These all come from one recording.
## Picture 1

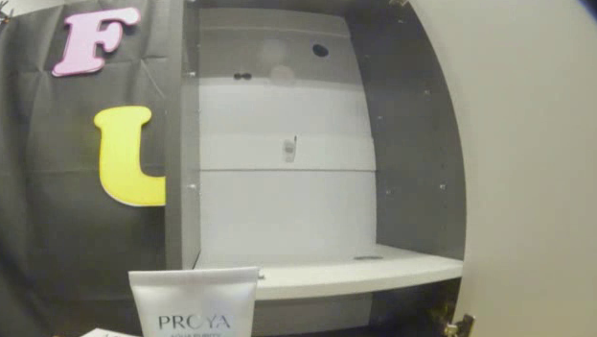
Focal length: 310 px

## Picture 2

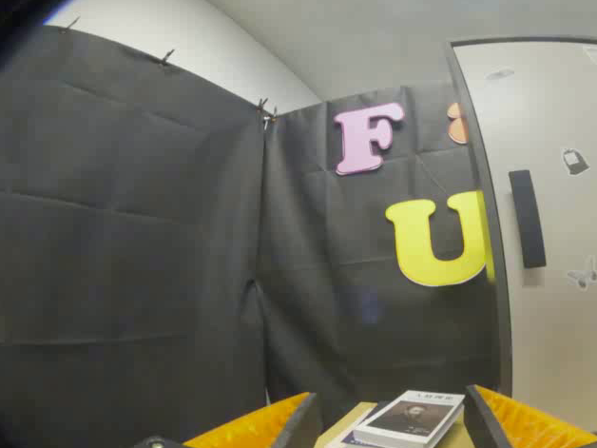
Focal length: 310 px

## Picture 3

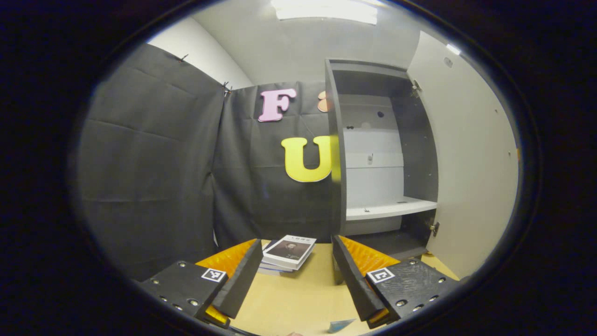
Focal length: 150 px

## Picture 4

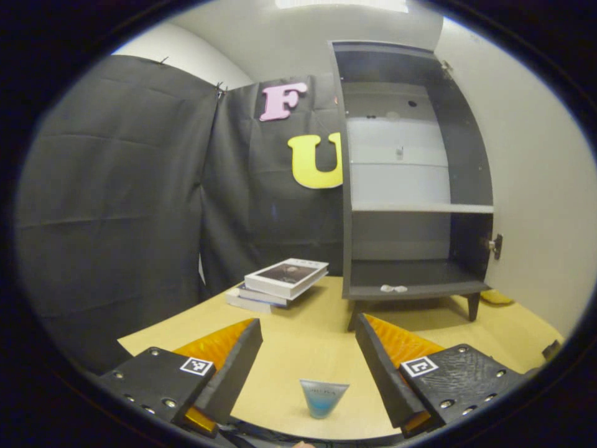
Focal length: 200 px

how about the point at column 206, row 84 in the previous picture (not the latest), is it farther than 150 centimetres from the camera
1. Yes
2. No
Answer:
2. No
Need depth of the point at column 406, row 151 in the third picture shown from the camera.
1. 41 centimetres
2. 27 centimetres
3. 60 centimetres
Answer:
3. 60 centimetres
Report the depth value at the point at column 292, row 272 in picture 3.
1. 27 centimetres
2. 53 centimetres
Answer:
2. 53 centimetres
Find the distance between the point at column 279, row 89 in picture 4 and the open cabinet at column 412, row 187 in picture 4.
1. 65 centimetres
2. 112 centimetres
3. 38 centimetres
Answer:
2. 112 centimetres
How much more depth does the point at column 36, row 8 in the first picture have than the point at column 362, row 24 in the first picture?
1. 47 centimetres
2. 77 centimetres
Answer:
2. 77 centimetres
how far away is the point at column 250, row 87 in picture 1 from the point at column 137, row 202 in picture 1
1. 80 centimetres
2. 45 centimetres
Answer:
2. 45 centimetres
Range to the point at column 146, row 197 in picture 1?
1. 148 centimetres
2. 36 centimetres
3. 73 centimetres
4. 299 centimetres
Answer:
3. 73 centimetres
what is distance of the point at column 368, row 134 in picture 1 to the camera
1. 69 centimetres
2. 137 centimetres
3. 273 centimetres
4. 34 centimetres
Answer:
1. 69 centimetres
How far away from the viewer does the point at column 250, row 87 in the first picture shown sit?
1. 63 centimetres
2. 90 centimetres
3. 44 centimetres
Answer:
1. 63 centimetres
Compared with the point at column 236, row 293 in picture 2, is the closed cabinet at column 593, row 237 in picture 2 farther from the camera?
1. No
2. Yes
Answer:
1. No
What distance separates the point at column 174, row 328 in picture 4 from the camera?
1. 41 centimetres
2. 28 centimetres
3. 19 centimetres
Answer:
1. 41 centimetres
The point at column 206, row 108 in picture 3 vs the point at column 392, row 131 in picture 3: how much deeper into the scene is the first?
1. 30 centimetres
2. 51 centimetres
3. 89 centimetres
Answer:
1. 30 centimetres
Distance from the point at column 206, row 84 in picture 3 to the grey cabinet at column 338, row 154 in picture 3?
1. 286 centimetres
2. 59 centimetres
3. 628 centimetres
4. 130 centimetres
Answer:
4. 130 centimetres
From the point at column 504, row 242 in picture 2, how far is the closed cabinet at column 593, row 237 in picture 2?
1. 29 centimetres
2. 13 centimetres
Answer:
2. 13 centimetres
